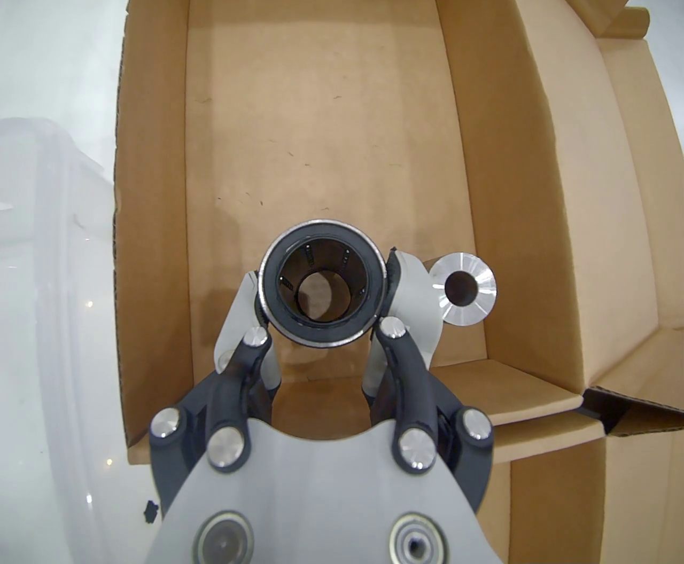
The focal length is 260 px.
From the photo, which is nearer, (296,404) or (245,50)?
(296,404)

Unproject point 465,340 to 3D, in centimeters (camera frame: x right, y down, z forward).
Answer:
(9.3, 4.8, 17.9)

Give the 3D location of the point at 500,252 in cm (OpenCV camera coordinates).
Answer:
(10.8, -1.3, 16.3)

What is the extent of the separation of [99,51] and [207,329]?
233 millimetres

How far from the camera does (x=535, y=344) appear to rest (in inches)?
5.55

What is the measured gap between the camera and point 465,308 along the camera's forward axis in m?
0.128

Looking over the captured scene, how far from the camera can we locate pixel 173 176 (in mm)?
153

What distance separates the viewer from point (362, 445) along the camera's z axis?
2.31 inches

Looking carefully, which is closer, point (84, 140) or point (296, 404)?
point (296, 404)

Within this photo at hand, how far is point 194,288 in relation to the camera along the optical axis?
0.543 ft

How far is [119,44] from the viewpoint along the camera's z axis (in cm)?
17.8

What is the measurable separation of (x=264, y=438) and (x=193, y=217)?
15.4cm

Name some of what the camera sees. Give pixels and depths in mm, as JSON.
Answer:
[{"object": "black bearing", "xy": [323, 230], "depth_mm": 111}]

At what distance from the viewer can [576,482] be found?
130 mm

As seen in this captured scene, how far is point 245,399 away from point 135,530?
0.199m

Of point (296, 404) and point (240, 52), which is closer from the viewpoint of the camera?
point (296, 404)

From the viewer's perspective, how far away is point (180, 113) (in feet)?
0.544

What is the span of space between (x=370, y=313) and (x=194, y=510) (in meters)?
0.076
